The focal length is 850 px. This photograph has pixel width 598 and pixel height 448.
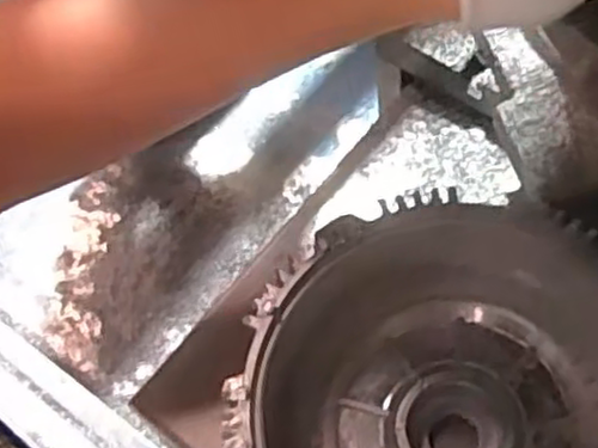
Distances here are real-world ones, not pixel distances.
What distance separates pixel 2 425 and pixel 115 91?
0.319 metres

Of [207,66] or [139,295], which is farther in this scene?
[139,295]

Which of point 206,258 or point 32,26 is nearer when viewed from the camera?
point 32,26

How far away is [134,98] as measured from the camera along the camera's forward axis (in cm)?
35.7

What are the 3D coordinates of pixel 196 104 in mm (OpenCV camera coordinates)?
(-43, -51, 364)

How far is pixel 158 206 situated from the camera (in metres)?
0.705

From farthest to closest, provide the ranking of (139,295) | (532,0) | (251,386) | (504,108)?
(139,295) → (504,108) → (251,386) → (532,0)

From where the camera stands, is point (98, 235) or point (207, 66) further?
point (98, 235)

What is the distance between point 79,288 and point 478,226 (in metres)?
0.378

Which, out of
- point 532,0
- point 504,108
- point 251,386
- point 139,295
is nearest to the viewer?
point 532,0

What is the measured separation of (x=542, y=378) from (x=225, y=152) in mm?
382

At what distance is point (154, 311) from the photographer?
0.660 metres

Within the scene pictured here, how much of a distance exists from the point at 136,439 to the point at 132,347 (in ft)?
0.296

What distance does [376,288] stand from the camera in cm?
44.3

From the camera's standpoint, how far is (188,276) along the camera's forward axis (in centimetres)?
66.3

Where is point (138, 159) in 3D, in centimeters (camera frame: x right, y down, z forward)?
(-13.4, -5.5, 72.9)

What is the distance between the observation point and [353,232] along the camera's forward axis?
404 mm

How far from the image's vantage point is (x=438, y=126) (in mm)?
526

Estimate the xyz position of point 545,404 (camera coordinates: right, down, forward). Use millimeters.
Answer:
(124, 90, 418)

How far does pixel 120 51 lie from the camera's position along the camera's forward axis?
35.3cm

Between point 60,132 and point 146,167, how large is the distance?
1.196 ft

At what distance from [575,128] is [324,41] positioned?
17.0 cm

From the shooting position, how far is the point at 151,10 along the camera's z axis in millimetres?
352
